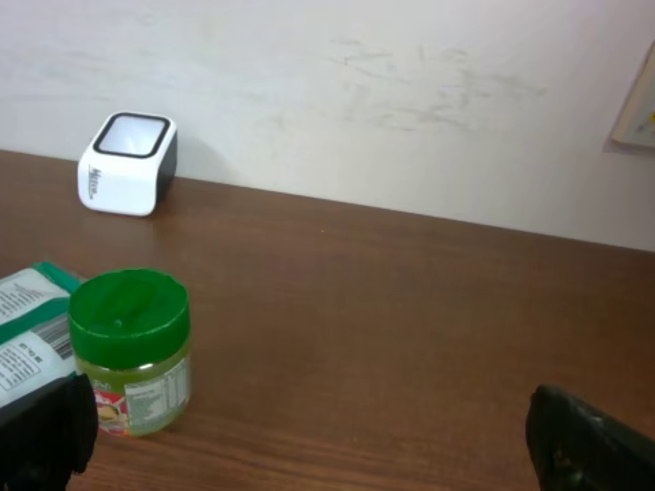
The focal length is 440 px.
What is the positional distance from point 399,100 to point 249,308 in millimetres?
336

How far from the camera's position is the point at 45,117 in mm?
598

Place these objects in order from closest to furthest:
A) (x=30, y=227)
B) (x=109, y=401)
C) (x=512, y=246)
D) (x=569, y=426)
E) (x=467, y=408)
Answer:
(x=569, y=426)
(x=109, y=401)
(x=467, y=408)
(x=30, y=227)
(x=512, y=246)

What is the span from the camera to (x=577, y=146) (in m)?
0.58

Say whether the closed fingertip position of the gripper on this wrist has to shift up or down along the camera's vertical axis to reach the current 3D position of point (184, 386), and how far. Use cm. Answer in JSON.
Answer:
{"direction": "down", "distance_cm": 5.5}

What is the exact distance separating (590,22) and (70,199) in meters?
0.64

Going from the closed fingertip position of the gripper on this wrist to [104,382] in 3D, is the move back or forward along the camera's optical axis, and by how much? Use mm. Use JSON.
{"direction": "forward", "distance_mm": 143}

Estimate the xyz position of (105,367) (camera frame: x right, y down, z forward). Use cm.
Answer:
(-12.0, 6.6, 23.2)

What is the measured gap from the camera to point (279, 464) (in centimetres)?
26.9

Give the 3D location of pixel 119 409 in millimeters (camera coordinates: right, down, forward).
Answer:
(-120, 95, 247)

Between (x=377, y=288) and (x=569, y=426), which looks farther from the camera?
(x=377, y=288)

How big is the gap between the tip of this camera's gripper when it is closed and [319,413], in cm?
22.7

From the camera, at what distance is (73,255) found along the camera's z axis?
1.377 ft

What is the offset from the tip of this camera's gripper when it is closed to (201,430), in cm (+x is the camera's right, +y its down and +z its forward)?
(-7.6, 8.4, 18.5)

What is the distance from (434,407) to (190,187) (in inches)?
16.87

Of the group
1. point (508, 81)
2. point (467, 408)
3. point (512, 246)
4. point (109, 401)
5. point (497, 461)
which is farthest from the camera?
point (512, 246)

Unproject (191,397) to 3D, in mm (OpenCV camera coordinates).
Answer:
(-94, 105, 300)

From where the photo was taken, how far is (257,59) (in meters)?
0.55

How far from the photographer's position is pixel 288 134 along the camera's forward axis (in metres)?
0.59

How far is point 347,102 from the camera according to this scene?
1.869ft

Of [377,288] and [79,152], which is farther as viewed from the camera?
[79,152]

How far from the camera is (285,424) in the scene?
29.4cm

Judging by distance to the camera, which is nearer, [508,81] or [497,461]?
[497,461]

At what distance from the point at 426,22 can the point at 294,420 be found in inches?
18.10

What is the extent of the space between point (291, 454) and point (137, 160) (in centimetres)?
36.6

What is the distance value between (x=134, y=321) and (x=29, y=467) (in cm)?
17.0

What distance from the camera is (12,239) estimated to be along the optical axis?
42.9cm
